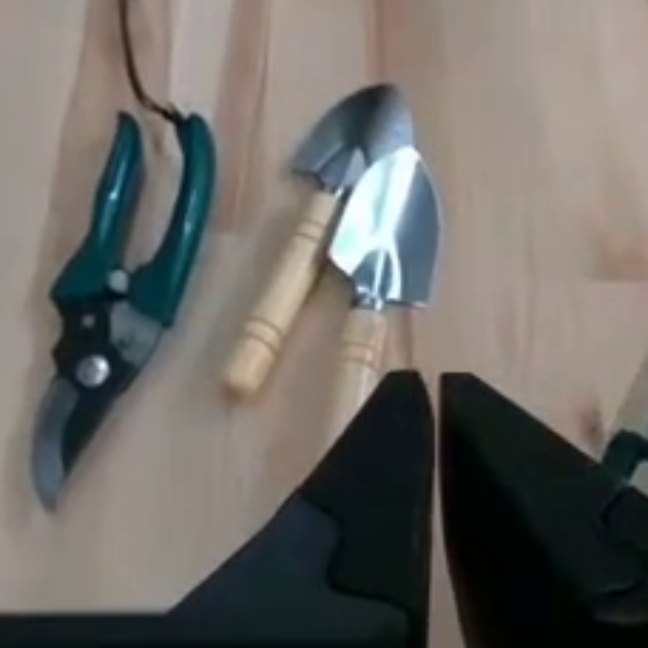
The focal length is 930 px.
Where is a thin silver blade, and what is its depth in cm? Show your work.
Position in the image: (387, 231)
Endpoints: (339, 227), (439, 227)
Size in pixels = 439 - 339 = 100 px
True size ≈ 4.3 cm
Depth = focal length × true size / size in pixels = 930 × 4.3 / 100 = 40.0 cm
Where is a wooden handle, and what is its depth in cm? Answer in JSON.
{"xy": [299, 260], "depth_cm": 36.7}
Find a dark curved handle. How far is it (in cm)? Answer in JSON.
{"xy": [160, 279], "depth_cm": 34.7}
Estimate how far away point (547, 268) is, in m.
0.39
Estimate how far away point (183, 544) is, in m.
0.31
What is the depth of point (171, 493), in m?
0.32
